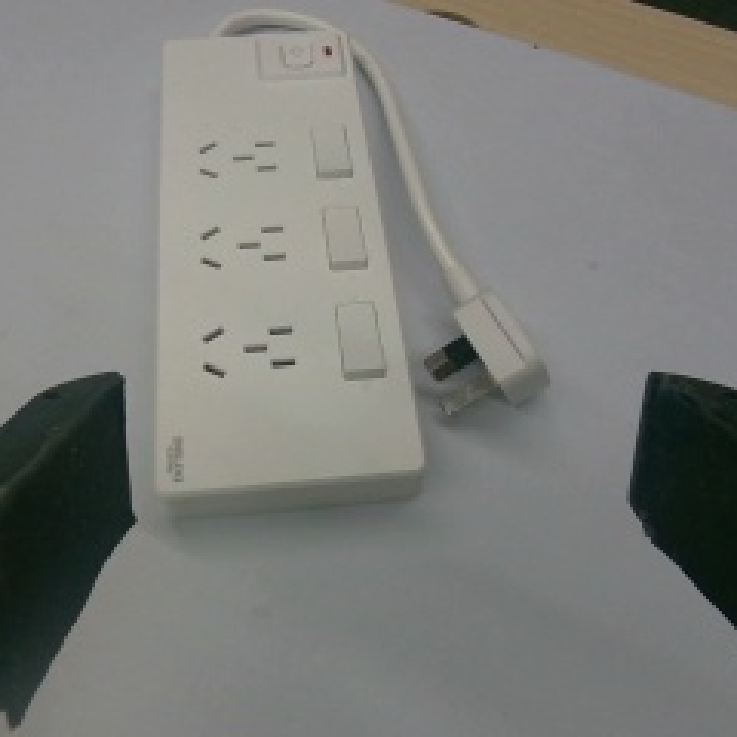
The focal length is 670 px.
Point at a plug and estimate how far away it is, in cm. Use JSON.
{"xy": [492, 345], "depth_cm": 22.0}
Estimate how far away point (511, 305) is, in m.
0.265
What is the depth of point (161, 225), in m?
0.253
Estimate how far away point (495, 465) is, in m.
0.234
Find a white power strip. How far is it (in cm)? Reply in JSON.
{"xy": [284, 397], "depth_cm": 22.0}
